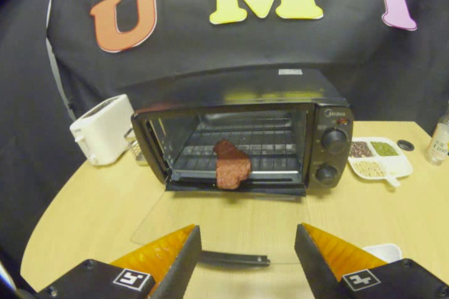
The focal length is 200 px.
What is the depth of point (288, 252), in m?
0.256
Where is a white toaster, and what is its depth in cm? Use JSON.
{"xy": [98, 129], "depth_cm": 42.9}
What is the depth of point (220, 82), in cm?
39.2
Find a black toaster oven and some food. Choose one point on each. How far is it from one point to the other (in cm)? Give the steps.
Black toaster oven: pixel (179, 123), depth ≈ 40.1 cm
Food: pixel (233, 167), depth ≈ 33.2 cm
Gap across the image ≈ 15.3 cm
Depth gap = 40.1 - 33.2 = 6.9 cm
Total distance = √(gap across the image² + depth gap²) = √(15.3² + 6.9²) = 16.8 cm
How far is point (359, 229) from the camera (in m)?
0.270
